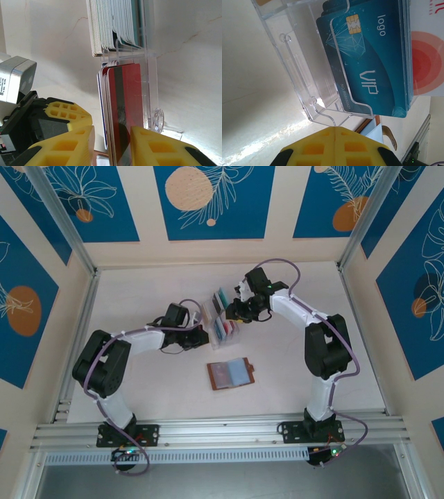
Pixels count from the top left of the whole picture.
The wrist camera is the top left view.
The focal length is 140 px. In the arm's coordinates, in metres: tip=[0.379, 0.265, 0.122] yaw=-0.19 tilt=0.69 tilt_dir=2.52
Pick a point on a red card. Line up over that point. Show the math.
Red card: pixel (126, 104)
Going straight down, the gripper lands at: (161, 95)
Offset right in the image ≈ 0.007 m (measured parallel to the ground, though from here the point appears left of the landing spot)
Offset up in the image ≈ 0.021 m (measured parallel to the ground, though from here the point appears below the landing spot)
Image right, in the arm's axes = (cos(yaw), sin(yaw)) = (cos(-0.19), sin(-0.19)) = (0.982, -0.189)
Image up, in the arm's axes = (-sin(yaw), cos(yaw)) = (0.189, 0.982)
Move = offset right · image right + offset up · image up = 0.007 · (0.982, -0.189) + 0.021 · (0.189, 0.982) = (0.011, 0.019) m
Goal = tip + move = (0.379, 0.265) + (0.011, 0.019) = (0.390, 0.284) m
Distance to move = √(0.011² + 0.019²) = 0.022 m
Lined up to begin with (within 0.02 m)? 0.022 ≥ 0.02, so no
